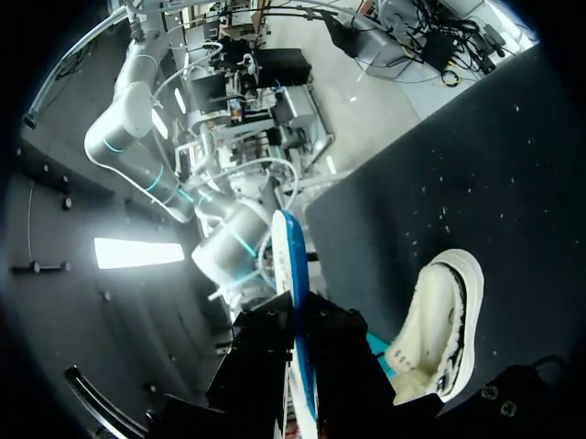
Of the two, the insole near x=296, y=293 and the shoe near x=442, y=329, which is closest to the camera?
the insole
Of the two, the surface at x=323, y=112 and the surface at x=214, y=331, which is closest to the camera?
the surface at x=323, y=112
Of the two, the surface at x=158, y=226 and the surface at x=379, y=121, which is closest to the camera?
the surface at x=379, y=121
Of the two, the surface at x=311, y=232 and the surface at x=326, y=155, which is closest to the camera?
the surface at x=311, y=232
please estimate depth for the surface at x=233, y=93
5.4ft
